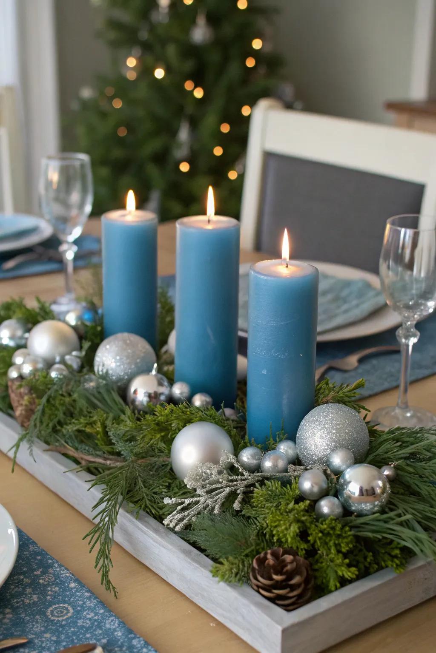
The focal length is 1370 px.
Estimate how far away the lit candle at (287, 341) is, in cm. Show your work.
Edges: (279, 260), (274, 441)
True size ≈ 18.1 cm
Apparent size = sqrt((279 - 274)^2 + (441 - 260)^2) = 181 px
Depth = focal length * true size / apparent size = 1370 * 18.1 / 181 = 137.0 cm
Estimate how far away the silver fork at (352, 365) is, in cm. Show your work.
Edges: (315, 375), (398, 346)
True size ≈ 11.2 cm
Apparent size = sqrt((398 - 315)^2 + (375 - 346)^2) = 88 px
Depth = focal length * true size / apparent size = 1370 * 11.2 / 88 = 174.4 cm
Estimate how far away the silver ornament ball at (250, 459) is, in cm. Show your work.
Edges: (252, 446), (252, 472)
True size ≈ 2.6 cm
Apparent size = 472 - 446 = 26 px
Depth = focal length * true size / apparent size = 1370 * 2.6 / 26 = 137.0 cm
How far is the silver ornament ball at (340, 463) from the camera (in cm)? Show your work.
Edges: (328, 469), (351, 452)
True size ≈ 2.7 cm
Apparent size = sqrt((351 - 328)^2 + (469 - 452)^2) = 29 px
Depth = focal length * true size / apparent size = 1370 * 2.7 / 29 = 127.6 cm
